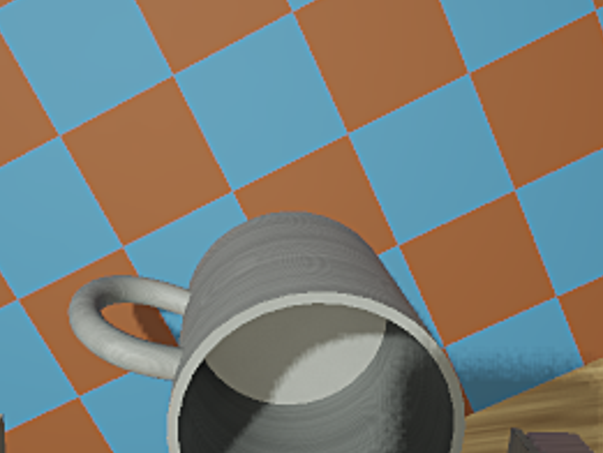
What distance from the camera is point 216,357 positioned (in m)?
0.296

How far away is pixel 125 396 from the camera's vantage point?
0.301 meters

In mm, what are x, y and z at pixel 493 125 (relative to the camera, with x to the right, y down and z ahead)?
(69, -36, 289)

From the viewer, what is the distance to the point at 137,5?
0.875 feet

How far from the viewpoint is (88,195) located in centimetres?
28.0

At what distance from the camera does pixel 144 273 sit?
290 millimetres

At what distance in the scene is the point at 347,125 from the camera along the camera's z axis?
0.284 metres

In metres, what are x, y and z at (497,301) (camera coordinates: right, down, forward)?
(0.076, 0.030, 0.306)

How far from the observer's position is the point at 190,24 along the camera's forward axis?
0.885ft

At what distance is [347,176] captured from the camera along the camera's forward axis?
0.945 feet
